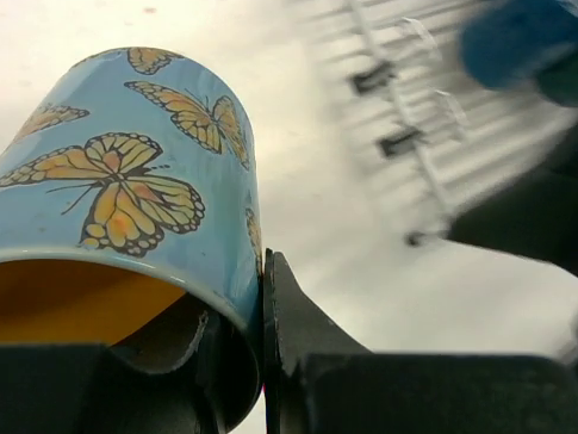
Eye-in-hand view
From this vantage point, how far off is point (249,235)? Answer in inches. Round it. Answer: 5
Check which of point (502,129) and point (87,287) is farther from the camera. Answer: point (502,129)
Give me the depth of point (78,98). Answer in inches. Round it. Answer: 5
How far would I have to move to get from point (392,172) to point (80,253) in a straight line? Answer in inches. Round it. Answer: 17
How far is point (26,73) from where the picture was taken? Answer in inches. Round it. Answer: 15
